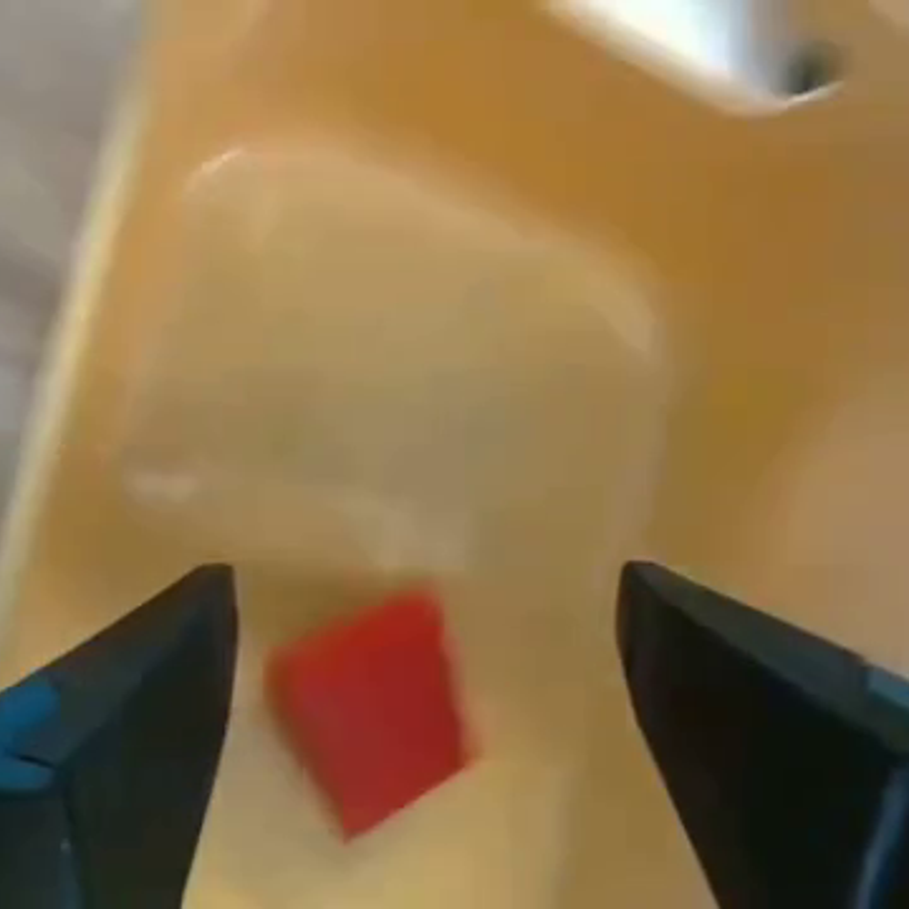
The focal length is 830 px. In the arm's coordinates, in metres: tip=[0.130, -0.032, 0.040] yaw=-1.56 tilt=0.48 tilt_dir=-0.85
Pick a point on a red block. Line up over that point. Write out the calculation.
Red block: pixel (364, 708)
Going straight down, the gripper lands at: (308, 534)
Offset right in the picture ≈ 0.008 m
Offset up in the picture ≈ -0.032 m
Picture right, in the arm's axes = (cos(yaw), sin(yaw)) = (cos(-1.56), sin(-1.56)) = (0.011, -1.000)
Picture up, in the arm's axes = (-sin(yaw), cos(yaw)) = (1.000, 0.011)
Move = offset right * picture right + offset up * picture up = 0.008 * (0.011, -1.000) + (-0.032) * (1.000, 0.011) = (-0.032, -0.008) m
Goal = tip + move = (0.130, -0.032) + (-0.032, -0.008) = (0.098, -0.040) m
Length of the move = sqrt((-0.032)^2 + (-0.008)^2) = 0.033 m
Lined up to begin with (within 0.02 m)? 0.033 >= 0.02, so no
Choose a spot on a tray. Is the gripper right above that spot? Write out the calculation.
Tray: pixel (549, 380)
Going straight down, the gripper lands at: (308, 534)
Offset right in the picture ≈ 0.053 m
Offset up in the picture ≈ 0.031 m
Picture right, in the arm's axes = (cos(yaw), sin(yaw)) = (cos(-1.56), sin(-1.56)) = (0.011, -1.000)
Picture up, in the arm's axes = (-sin(yaw), cos(yaw)) = (1.000, 0.011)
Move = offset right * picture right + offset up * picture up = 0.053 * (0.011, -1.000) + 0.031 * (1.000, 0.011) = (0.032, -0.053) m
Goal = tip + move = (0.130, -0.032) + (0.032, -0.053) = (0.162, -0.085) m
Length of the move = sqrt(0.032^2 + (-0.053)^2) = 0.062 m
Lined up (within 0.02 m)? 0.062 >= 0.02, so no
